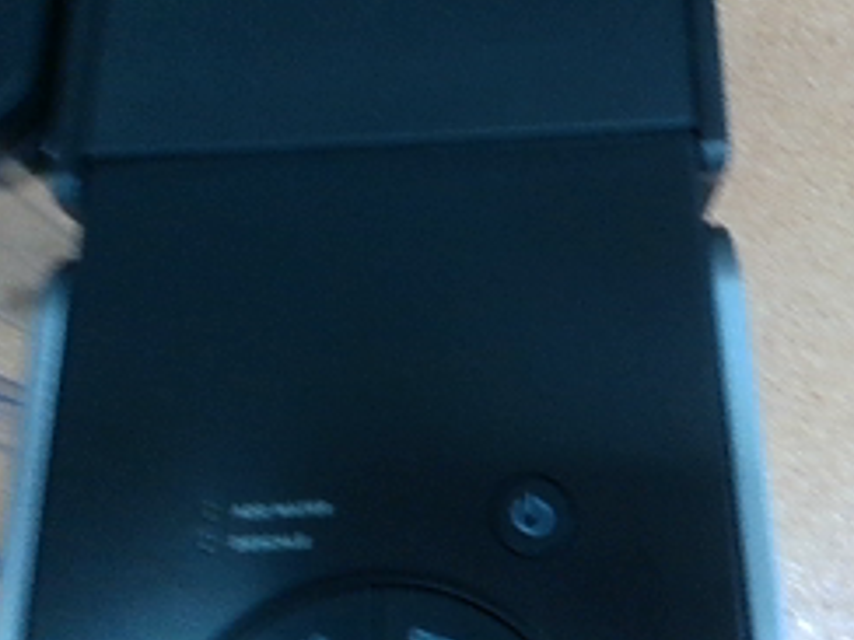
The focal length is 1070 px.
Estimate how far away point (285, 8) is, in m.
0.199
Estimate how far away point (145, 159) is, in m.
0.190
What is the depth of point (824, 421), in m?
0.466
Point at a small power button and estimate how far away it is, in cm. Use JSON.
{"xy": [533, 515], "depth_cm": 16.3}
